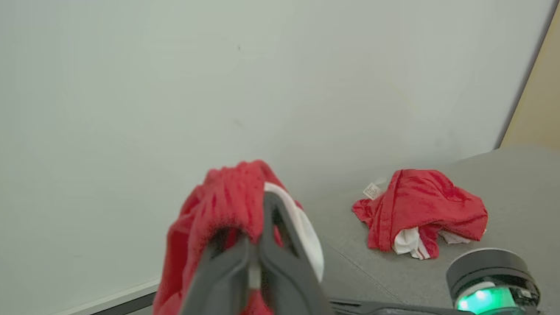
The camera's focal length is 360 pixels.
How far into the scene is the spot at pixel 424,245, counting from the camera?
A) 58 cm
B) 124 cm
A
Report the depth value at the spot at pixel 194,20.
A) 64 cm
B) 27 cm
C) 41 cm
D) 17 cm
A
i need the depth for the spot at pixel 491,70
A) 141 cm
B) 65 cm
A
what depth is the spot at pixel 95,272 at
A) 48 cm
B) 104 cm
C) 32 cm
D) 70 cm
D
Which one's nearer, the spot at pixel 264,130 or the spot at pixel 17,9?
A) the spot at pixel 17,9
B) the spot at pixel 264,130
A
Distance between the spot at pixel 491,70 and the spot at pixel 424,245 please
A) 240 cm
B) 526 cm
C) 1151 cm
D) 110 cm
D
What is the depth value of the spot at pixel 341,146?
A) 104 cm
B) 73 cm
A
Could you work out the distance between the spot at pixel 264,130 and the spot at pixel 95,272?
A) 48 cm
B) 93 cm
A
